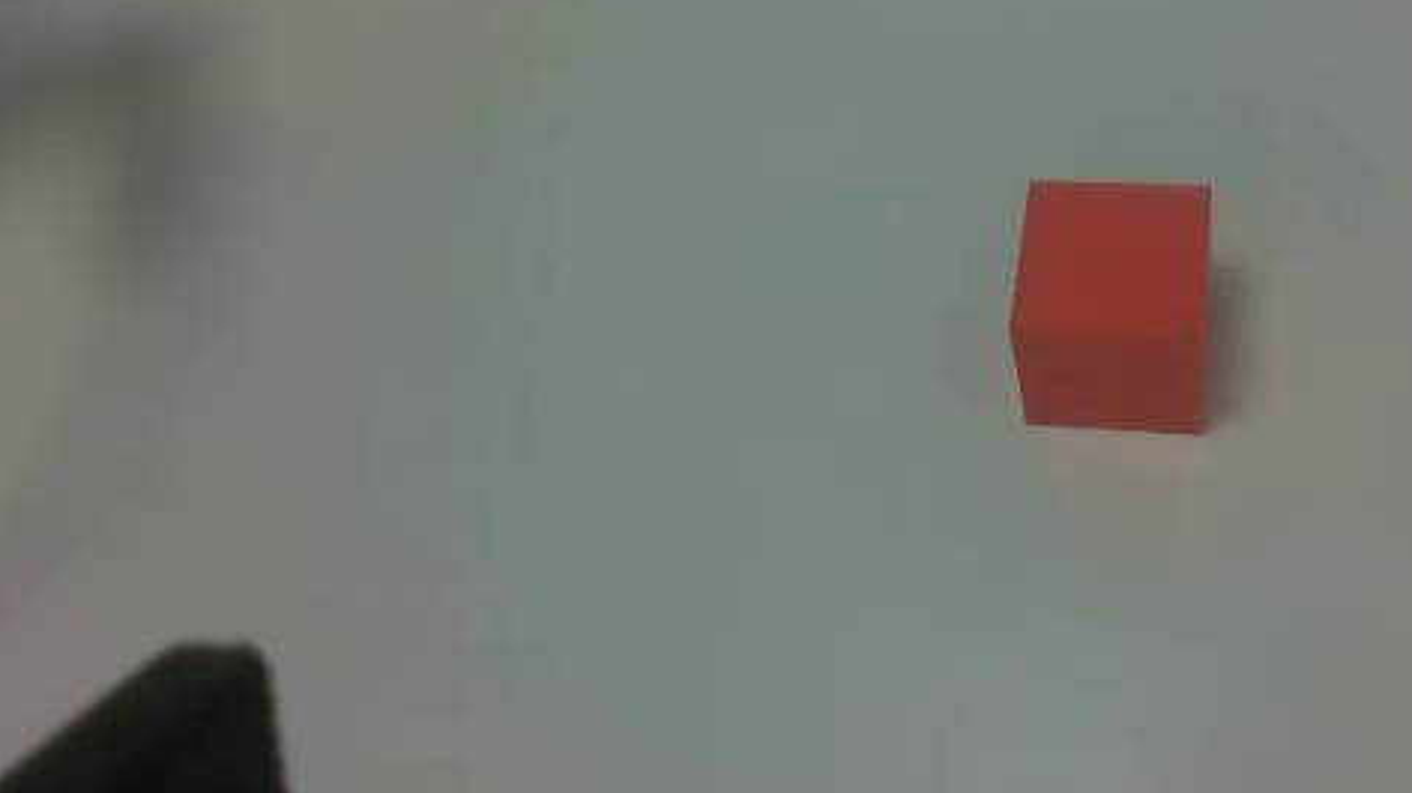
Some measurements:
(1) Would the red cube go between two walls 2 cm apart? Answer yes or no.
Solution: no
